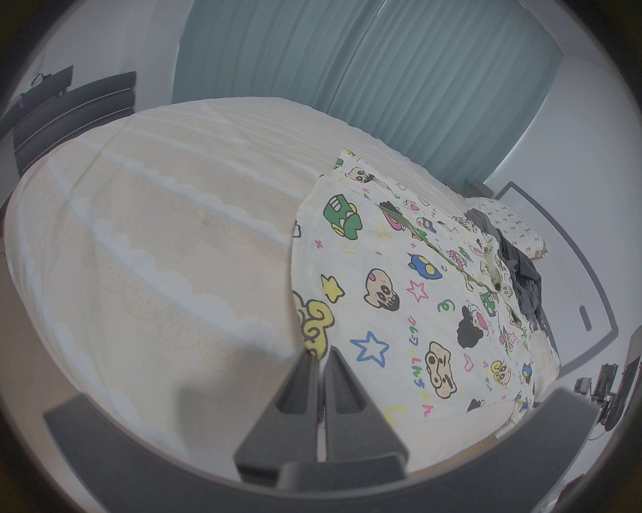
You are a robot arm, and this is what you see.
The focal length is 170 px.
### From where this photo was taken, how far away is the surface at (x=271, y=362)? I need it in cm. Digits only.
8.1

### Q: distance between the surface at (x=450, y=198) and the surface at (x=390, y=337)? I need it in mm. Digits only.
990

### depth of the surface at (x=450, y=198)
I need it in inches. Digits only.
30.1

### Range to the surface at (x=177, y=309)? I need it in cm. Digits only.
7.6

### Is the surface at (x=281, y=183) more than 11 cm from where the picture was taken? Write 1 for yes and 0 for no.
1

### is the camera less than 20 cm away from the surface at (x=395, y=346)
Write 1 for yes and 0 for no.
1

